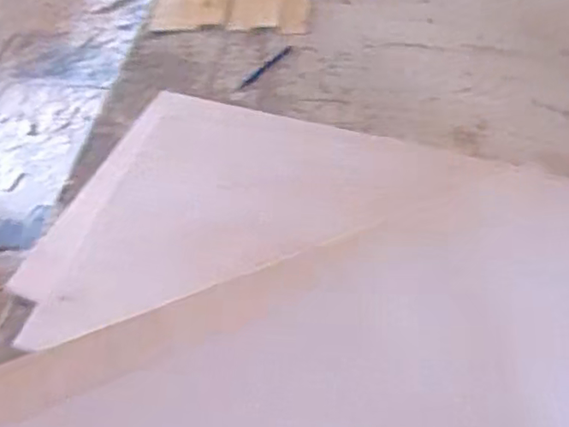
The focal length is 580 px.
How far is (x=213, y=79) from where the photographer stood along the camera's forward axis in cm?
100.9

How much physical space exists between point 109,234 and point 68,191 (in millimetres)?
129

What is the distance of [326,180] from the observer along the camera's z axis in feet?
2.610

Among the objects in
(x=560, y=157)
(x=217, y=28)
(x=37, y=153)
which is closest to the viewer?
(x=560, y=157)

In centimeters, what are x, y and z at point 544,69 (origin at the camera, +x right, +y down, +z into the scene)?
(45.2, -25.0, 100.8)

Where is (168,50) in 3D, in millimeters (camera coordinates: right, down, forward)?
(-210, -294, 1051)

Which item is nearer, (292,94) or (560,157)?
(560,157)

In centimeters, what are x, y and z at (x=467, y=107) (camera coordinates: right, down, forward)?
(30.1, -17.5, 95.5)

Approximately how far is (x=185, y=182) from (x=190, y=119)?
0.451ft

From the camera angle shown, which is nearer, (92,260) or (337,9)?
(92,260)

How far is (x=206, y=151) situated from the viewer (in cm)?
87.3

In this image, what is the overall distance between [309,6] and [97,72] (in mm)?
1426

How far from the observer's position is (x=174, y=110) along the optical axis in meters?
0.947

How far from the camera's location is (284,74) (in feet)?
3.357

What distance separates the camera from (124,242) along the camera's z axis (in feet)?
2.573

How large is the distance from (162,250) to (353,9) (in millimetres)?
684

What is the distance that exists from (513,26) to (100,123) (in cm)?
80.1

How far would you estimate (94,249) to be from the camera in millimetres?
777

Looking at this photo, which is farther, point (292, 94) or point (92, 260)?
point (292, 94)

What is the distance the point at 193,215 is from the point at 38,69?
1936mm

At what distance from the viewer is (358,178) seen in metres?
0.782

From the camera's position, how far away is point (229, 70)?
102.4 centimetres

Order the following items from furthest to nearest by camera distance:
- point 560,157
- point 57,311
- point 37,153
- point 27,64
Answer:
1. point 27,64
2. point 37,153
3. point 560,157
4. point 57,311
